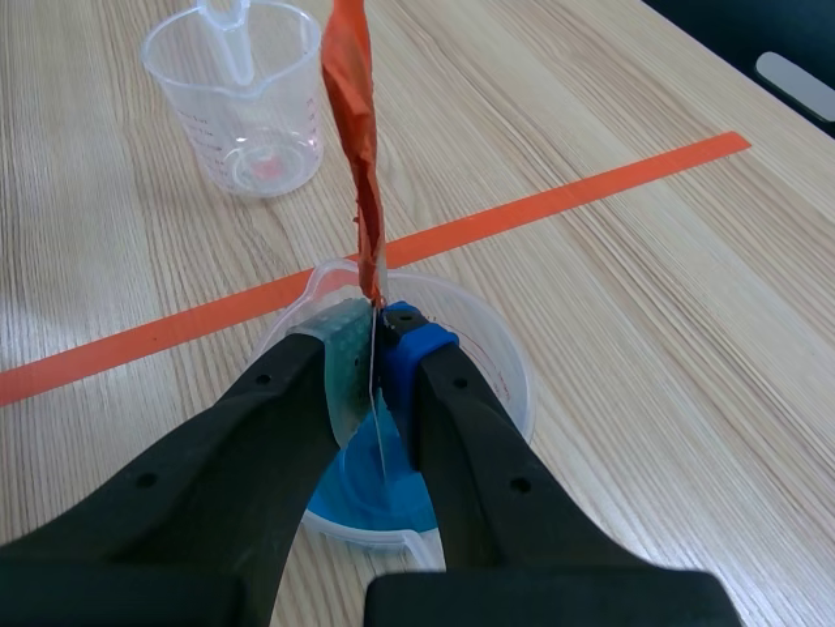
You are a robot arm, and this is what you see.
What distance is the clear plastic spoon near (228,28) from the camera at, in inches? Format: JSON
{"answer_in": 11.9}
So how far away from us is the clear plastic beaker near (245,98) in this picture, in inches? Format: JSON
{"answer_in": 9.7}
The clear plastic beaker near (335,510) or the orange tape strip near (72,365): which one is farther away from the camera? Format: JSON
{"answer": "orange tape strip"}
